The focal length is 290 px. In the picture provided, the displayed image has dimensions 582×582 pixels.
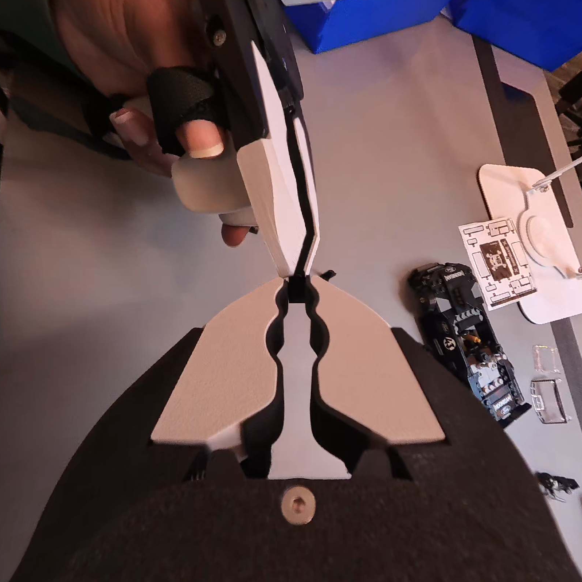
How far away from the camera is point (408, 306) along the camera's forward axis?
297mm

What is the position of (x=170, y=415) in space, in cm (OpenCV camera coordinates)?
(-2.8, 2.9, 6.8)

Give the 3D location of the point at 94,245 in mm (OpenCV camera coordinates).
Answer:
(-136, -31, 209)

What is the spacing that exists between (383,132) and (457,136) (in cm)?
13.5

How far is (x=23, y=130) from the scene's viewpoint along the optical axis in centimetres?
21.2

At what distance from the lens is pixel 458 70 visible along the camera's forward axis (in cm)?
44.6

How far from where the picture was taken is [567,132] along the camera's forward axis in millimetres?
2193

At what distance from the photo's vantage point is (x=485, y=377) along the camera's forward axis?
278mm

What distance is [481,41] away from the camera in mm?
496

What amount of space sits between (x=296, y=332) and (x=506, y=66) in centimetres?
61.7

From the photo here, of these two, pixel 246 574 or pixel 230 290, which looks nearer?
pixel 246 574

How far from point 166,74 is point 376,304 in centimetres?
23.2

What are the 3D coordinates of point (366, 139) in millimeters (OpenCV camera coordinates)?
(86, -170, 335)

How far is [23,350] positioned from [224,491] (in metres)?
0.20

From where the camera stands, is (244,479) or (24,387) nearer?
(244,479)

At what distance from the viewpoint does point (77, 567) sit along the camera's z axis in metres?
0.04

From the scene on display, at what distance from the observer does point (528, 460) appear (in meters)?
0.30

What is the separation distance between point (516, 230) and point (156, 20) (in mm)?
450

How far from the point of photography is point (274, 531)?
4.5cm

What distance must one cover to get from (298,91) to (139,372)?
200 mm
